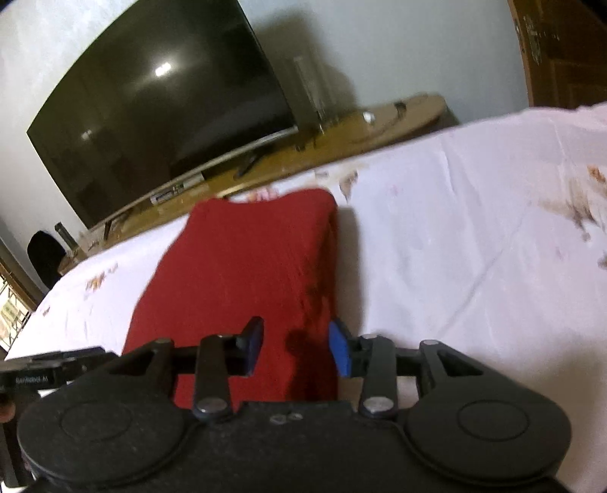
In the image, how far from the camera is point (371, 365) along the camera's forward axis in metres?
0.08

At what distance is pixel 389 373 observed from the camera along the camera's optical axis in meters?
0.07

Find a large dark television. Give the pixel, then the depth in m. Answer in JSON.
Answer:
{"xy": [159, 114], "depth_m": 0.813}

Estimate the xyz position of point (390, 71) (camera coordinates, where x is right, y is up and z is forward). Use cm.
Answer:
(36.7, 70.2, 87.2)

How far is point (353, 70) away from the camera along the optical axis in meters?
0.89

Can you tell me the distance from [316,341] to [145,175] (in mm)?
1073

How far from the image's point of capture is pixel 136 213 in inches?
46.40

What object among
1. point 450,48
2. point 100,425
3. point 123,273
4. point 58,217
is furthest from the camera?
point 58,217

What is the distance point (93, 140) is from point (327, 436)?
49.92 inches

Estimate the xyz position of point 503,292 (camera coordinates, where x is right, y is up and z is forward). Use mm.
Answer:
(162, -29, 176)

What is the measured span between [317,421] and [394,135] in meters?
0.78

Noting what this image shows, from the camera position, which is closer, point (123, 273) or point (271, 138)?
point (123, 273)

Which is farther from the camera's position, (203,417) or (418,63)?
(418,63)

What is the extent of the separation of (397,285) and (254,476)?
0.696 feet

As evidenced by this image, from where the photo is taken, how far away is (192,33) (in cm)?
62.6

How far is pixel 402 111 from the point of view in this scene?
0.81m

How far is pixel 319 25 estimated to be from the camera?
785mm

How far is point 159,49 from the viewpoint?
655mm
